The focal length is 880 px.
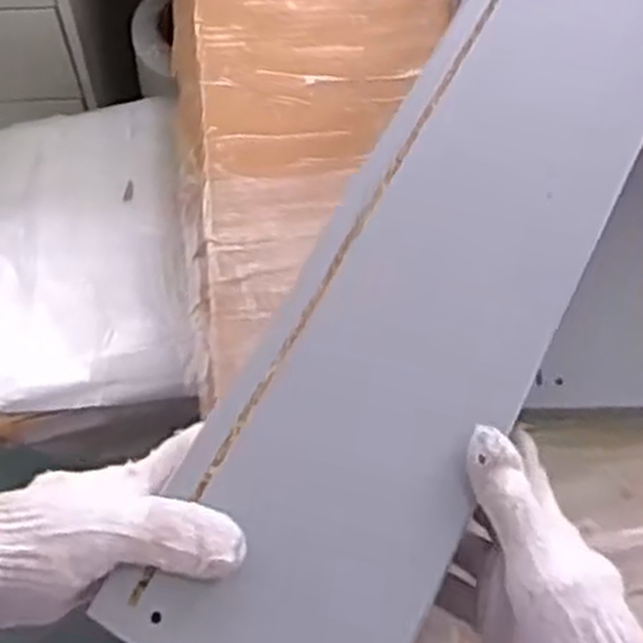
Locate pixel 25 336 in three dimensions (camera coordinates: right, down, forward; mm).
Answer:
(-262, 11, 780)

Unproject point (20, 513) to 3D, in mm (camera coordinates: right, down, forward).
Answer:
(-136, 84, 412)

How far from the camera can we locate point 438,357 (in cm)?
46.8

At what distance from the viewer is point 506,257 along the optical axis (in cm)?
49.1

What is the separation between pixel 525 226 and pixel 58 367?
1.491ft

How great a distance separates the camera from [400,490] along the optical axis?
445 millimetres

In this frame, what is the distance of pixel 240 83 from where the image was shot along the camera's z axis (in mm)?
643

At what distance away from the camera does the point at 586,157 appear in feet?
1.680

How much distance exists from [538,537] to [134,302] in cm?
47.9

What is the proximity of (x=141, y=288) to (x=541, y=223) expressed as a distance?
42.8cm

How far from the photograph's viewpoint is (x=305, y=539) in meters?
0.436

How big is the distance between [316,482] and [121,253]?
0.444 m

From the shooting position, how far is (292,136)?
2.081ft

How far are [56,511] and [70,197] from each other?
48.3 cm

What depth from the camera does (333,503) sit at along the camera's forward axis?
1.450 feet

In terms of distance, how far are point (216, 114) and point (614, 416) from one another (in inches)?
13.57

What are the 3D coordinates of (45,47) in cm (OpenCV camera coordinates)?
(-39.8, -39.3, 120.3)

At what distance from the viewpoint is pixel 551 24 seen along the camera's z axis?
54.5 centimetres
